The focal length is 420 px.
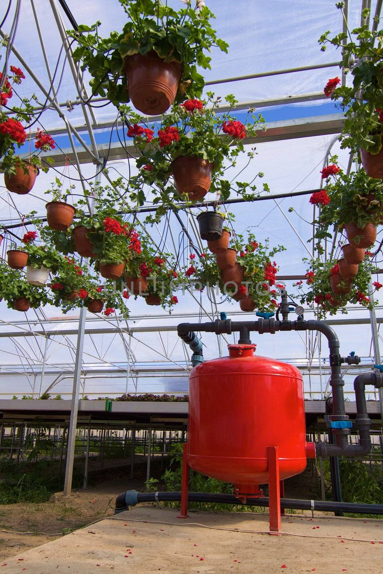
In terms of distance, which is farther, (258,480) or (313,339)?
(313,339)

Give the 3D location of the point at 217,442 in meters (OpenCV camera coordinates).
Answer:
(0.21, 1.24, 3.32)

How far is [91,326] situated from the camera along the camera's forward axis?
17.3 metres

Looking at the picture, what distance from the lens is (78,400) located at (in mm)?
7210

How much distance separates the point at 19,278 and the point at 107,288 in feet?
4.96

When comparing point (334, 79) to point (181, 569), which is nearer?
point (181, 569)

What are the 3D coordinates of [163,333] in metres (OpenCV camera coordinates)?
(-1.20, 2.00, 18.02)

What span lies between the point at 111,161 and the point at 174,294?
4.00 m

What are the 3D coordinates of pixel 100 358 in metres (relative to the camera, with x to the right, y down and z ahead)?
(-4.15, 3.23, 18.91)

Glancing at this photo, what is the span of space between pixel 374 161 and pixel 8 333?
1591 centimetres

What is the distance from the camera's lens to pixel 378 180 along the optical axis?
13.4 feet

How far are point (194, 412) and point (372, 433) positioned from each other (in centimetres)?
746

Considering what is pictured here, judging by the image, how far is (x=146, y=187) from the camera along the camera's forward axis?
8.86 meters

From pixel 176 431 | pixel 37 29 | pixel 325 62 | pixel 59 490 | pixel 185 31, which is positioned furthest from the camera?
pixel 176 431

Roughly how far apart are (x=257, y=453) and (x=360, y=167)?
3271mm

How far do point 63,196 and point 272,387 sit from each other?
10.5 feet

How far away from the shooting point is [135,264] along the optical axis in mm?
5733

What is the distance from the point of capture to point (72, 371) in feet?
69.3

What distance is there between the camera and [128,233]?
5147 mm

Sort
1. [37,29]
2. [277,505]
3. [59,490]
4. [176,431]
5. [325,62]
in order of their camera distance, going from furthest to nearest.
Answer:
[176,431] → [59,490] → [325,62] → [37,29] → [277,505]

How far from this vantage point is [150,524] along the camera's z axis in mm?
3647

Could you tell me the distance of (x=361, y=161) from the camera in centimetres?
343

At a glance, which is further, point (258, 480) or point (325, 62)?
point (325, 62)
